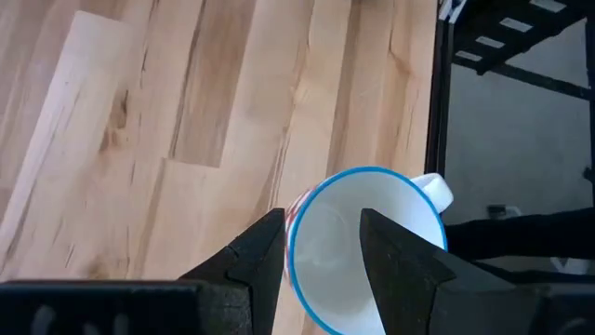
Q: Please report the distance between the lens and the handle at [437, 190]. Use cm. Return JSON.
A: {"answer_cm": 17.1}
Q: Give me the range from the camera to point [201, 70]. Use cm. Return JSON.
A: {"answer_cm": 25.0}
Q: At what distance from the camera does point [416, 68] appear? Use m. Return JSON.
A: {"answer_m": 0.299}
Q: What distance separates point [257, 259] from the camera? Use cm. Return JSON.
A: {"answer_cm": 6.8}
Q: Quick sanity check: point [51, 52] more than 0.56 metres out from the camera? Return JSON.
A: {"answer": false}
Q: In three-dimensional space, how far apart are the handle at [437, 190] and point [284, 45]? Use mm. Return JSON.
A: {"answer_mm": 184}
